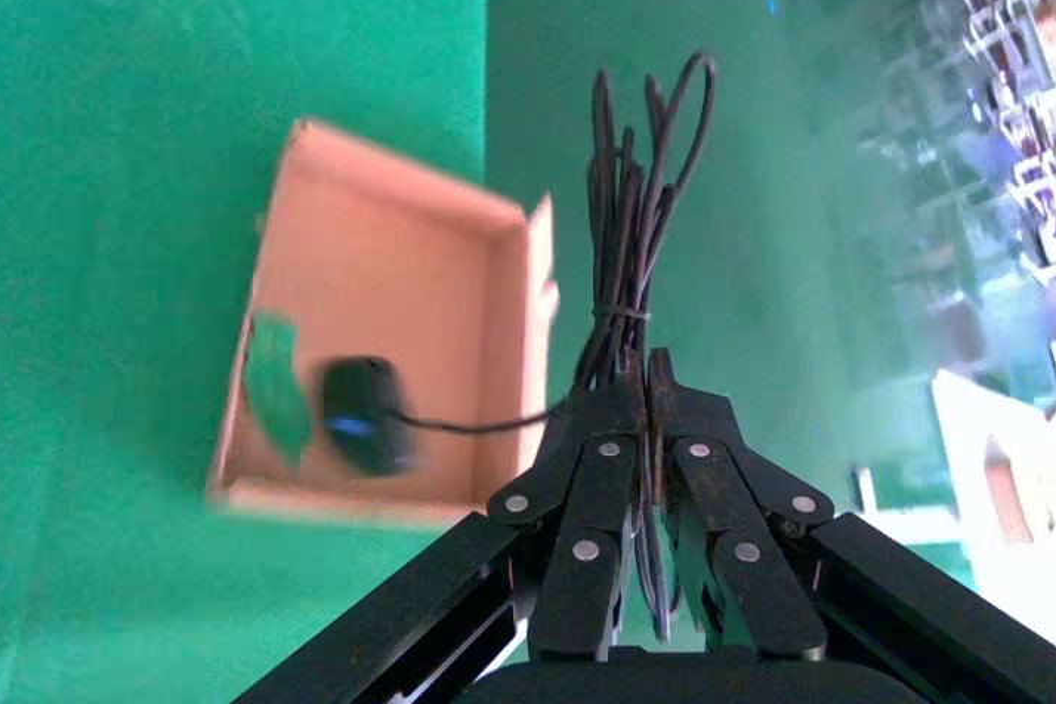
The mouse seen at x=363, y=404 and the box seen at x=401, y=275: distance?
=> Around 3.9 inches
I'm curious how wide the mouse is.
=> Around 1.8 inches
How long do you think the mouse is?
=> Around 2.9 inches
